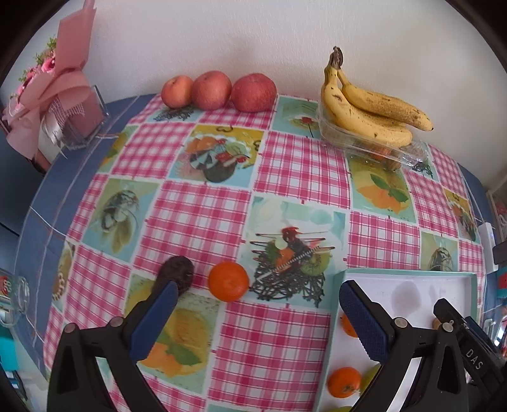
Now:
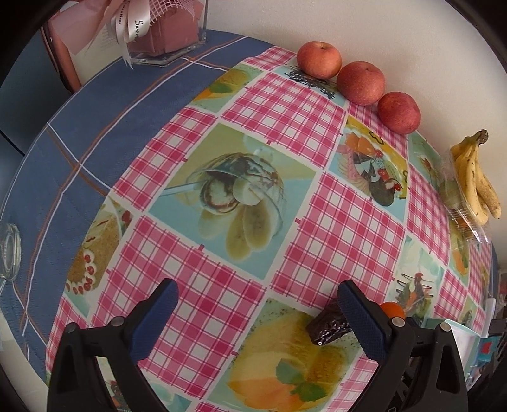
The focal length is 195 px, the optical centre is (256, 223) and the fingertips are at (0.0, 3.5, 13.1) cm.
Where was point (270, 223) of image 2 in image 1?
[131, 227]
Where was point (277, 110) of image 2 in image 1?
[140, 152]
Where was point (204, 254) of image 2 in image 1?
[103, 256]
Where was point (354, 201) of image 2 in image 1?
[188, 191]
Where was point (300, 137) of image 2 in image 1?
[151, 164]
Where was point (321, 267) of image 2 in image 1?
[164, 246]
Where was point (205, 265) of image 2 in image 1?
[104, 261]
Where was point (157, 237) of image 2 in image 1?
[85, 253]
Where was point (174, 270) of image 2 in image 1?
[93, 269]
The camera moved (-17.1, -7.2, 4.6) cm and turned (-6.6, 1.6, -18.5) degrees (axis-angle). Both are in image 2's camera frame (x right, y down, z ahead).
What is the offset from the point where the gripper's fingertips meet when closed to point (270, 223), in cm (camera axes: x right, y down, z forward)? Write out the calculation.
Same point in image 1: (131, 227)
Lens distortion: too large to triangulate
Depth by eye ≈ 16.3 cm
Right of the camera = (x − centre x) × depth / focal length = (270 − 256) × 16.3 / 195 = 1.2 cm
Down from the camera = (y − centre y) × depth / focal length = (223 − 223) × 16.3 / 195 = 0.0 cm
From the fingertips = (right, down, depth) − fingertips = (1.2, 0.0, 16.3) − (0.0, 3.5, 13.1) = (1.2, -3.5, 3.2) cm
Would the fingertips close on that exact spot? no
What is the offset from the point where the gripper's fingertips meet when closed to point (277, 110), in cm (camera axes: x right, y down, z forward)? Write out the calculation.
Same point in image 1: (140, 152)
Lens distortion: too large to triangulate
Depth by eye ≈ 19.5 cm
Right of the camera ≈ 2.4 cm
Down from the camera ≈ -12.9 cm
From the fingertips = (right, down, depth) − fingertips = (2.4, -12.9, 19.5) − (0.0, 3.5, 13.1) = (2.4, -16.4, 6.4) cm
Would the fingertips close on that exact spot? no
